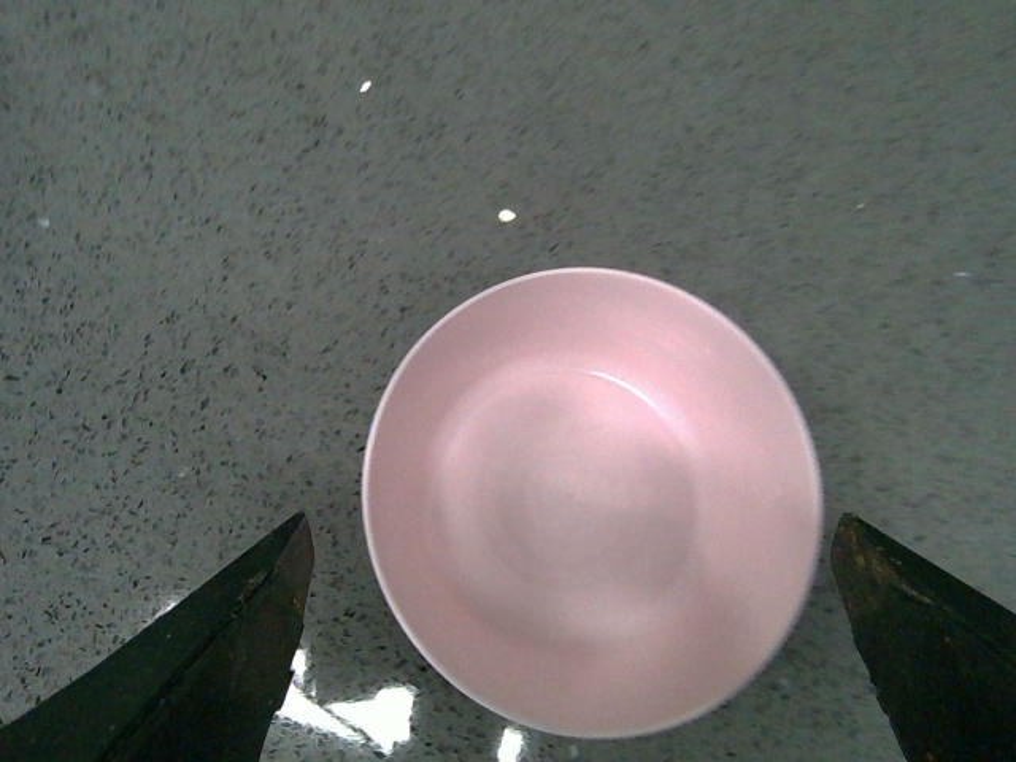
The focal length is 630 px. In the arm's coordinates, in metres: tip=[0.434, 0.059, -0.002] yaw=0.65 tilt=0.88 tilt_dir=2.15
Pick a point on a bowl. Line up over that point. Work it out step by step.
Bowl: at (594, 491)
Spot straight below the gripper: (504, 574)
Error right in the picture ≈ 0.028 m
Error up in the picture ≈ 0.027 m
Picture right, in the arm's axes = (cos(yaw), sin(yaw)) = (cos(0.65), sin(0.65)) = (0.796, 0.605)
Picture up, in the arm's axes = (-sin(yaw), cos(yaw)) = (-0.605, 0.796)
Move = error right * picture right + error up * picture up = 0.028 * (0.796, 0.605) + 0.027 * (-0.605, 0.796) = (0.006, 0.038) m
New position = tip + move = (0.434, 0.059) + (0.006, 0.038) = (0.440, 0.097) m
Distance to move = sqrt(0.006^2 + 0.038^2) = 0.038 m
Lined up already (within 0.02 m)? 0.038 >= 0.02, so no
